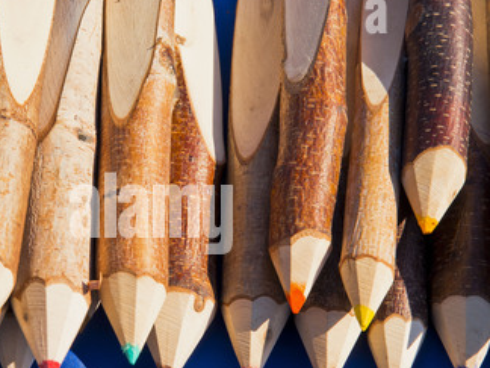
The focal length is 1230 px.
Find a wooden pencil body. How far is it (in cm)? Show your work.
Pixel: (372, 196)
Endpoints: (363, 329), (400, 56)
Size in the image = sqrt((400 - 363)^2 + (329 - 56)^2) = 275 px
Actual size ≈ 6.4 cm
Distance from the camera = focal length * actual size / size in the image = 1230 * 6.4 / 275 = 28.6 cm
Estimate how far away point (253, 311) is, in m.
0.288
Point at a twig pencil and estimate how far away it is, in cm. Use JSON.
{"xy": [328, 312], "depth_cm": 29.0}
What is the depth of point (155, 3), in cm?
30.4
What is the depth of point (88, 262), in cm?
28.5
